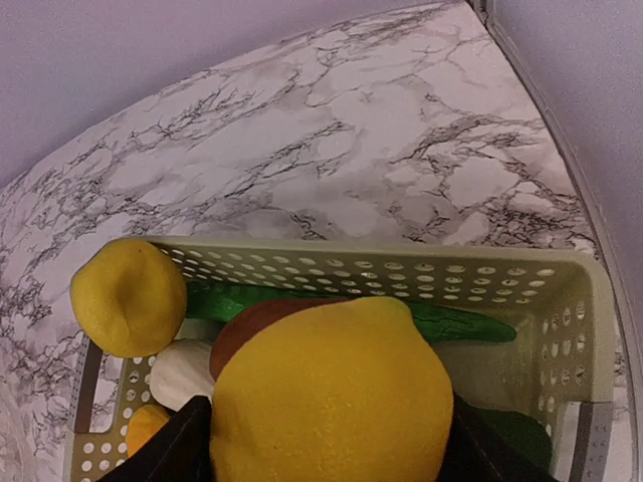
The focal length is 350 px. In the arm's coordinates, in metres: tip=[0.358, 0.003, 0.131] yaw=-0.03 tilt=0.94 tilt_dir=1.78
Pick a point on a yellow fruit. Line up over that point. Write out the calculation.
Yellow fruit: at (336, 396)
Spot straight below the gripper: (317, 413)
Gap right in the picture ≈ 0.013 m
Gap up in the picture ≈ 0.005 m
Picture right, in the arm's axes = (cos(yaw), sin(yaw)) = (cos(-0.03), sin(-0.03)) = (1.000, -0.030)
Picture up, in the arm's axes = (-sin(yaw), cos(yaw)) = (0.030, 1.000)
Move = gap right · picture right + gap up · picture up = 0.013 · (1.000, -0.030) + 0.005 · (0.030, 1.000) = (0.013, 0.005) m
New position = tip + move = (0.358, 0.003) + (0.013, 0.005) = (0.371, 0.008) m
Distance to move = √(0.013² + 0.005²) = 0.014 m
Already lined up (within 0.02 m)? 0.014 < 0.02, so yes
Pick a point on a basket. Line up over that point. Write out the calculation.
Basket: at (553, 295)
Spot straight below the gripper: (317, 413)
Gap right in the picture ≈ 0.108 m
Gap up in the picture ≈ 0.043 m
Picture right, in the arm's axes = (cos(yaw), sin(yaw)) = (cos(-0.03), sin(-0.03)) = (1.000, -0.030)
Picture up, in the arm's axes = (-sin(yaw), cos(yaw)) = (0.030, 1.000)
Move = gap right · picture right + gap up · picture up = 0.108 · (1.000, -0.030) + 0.043 · (0.030, 1.000) = (0.109, 0.040) m
New position = tip + move = (0.358, 0.003) + (0.109, 0.040) = (0.467, 0.043) m
Distance to move = √(0.109² + 0.040²) = 0.116 m
Already lined up (within 0.02 m)? 0.116 ≥ 0.02, so no
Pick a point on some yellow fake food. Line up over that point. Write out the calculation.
Yellow fake food: at (148, 421)
Spot straight below the gripper: (317, 413)
Gap right in the picture ≈ -0.151 m
Gap up in the picture ≈ -0.022 m
Picture right, in the arm's axes = (cos(yaw), sin(yaw)) = (cos(-0.03), sin(-0.03)) = (1.000, -0.030)
Picture up, in the arm's axes = (-sin(yaw), cos(yaw)) = (0.030, 1.000)
Move = gap right · picture right + gap up · picture up = -0.151 · (1.000, -0.030) + (-0.022) · (0.030, 1.000) = (-0.152, -0.017) m
New position = tip + move = (0.358, 0.003) + (-0.152, -0.017) = (0.206, -0.014) m
Distance to move = √((-0.152)² + (-0.017)²) = 0.153 m
Already lined up (within 0.02 m)? 0.153 ≥ 0.02, so no
